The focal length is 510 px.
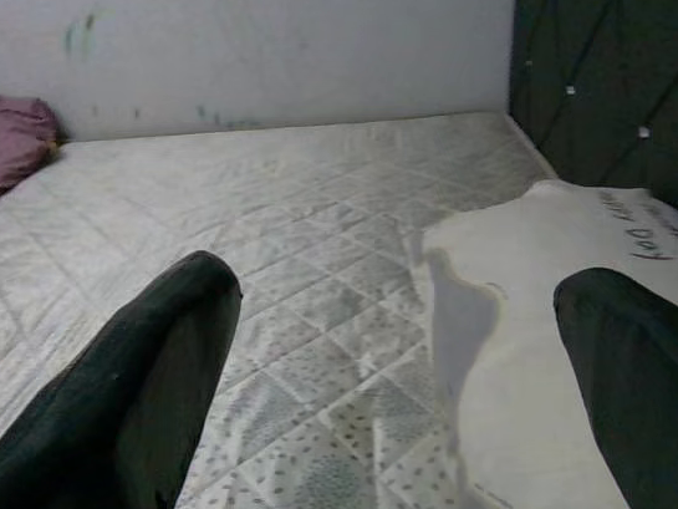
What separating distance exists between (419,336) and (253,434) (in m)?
0.236

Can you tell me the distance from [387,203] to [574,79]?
389mm

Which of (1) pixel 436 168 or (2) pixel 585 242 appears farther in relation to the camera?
(1) pixel 436 168

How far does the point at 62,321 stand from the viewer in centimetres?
74.3

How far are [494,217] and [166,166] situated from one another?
0.892m

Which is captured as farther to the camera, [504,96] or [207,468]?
[504,96]

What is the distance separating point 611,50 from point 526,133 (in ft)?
1.379

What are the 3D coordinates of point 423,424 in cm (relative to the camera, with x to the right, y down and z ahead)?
(8.9, 18.0, 53.3)

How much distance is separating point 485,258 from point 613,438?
448 millimetres

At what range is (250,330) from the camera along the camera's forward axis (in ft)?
2.242

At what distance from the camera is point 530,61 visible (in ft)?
3.605

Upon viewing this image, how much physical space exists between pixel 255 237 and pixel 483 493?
25.00 inches

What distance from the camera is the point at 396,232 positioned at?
0.867 metres

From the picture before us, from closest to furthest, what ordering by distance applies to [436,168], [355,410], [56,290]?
[355,410] < [56,290] < [436,168]

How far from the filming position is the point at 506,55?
126.5 centimetres

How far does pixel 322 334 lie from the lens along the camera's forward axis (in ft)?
2.177

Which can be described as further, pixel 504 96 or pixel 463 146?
pixel 504 96

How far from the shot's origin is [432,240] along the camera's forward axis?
64.2 cm

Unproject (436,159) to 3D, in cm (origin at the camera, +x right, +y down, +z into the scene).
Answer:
(21.2, -20.6, 110.6)

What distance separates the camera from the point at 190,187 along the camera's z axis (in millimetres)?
1112

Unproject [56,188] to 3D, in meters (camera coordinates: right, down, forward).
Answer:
(-0.650, -0.152, 1.191)

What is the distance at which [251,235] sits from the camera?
0.901 meters

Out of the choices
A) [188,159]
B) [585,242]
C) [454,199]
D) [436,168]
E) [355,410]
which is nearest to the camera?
[585,242]
